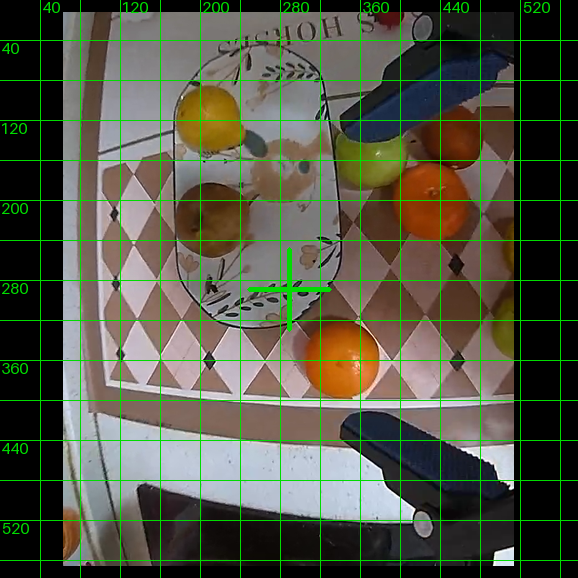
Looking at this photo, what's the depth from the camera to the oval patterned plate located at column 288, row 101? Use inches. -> Roughly 13.4 in.
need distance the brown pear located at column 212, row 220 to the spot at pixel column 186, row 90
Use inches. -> Roughly 6.4 in.
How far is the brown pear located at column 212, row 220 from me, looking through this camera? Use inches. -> Roughly 12.1 in.
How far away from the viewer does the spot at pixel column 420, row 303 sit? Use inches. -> Roughly 12.8 in.
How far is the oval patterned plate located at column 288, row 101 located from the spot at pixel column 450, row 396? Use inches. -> Roughly 12.5 in.
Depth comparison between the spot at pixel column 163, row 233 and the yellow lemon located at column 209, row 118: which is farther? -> The spot at pixel column 163, row 233.
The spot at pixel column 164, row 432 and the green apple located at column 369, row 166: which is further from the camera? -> The spot at pixel column 164, row 432.
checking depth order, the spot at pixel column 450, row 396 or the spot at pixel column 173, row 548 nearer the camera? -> The spot at pixel column 450, row 396.
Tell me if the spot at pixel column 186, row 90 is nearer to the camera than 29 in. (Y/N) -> Y.
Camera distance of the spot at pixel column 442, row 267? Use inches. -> Roughly 12.6 in.
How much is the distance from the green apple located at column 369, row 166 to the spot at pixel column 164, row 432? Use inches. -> Roughly 14.0 in.
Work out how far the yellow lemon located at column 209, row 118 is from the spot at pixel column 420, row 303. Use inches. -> Roughly 9.8 in.
